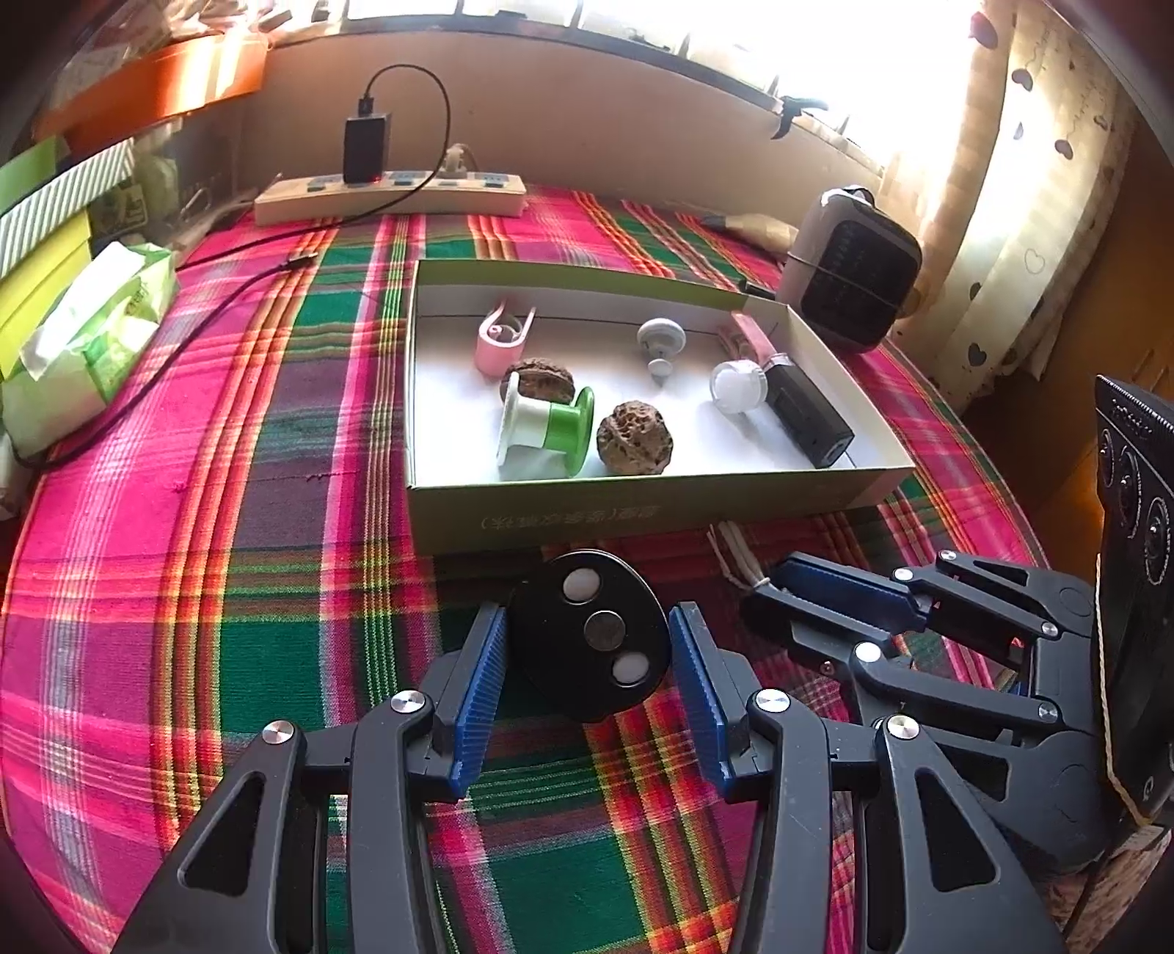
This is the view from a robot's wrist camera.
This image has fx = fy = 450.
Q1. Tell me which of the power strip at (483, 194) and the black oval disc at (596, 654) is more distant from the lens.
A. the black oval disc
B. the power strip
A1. B

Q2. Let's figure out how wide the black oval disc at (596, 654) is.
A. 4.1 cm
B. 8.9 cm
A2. A

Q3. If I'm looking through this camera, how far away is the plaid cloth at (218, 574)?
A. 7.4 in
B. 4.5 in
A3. B

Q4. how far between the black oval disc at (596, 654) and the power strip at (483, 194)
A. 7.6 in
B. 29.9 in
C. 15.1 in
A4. C

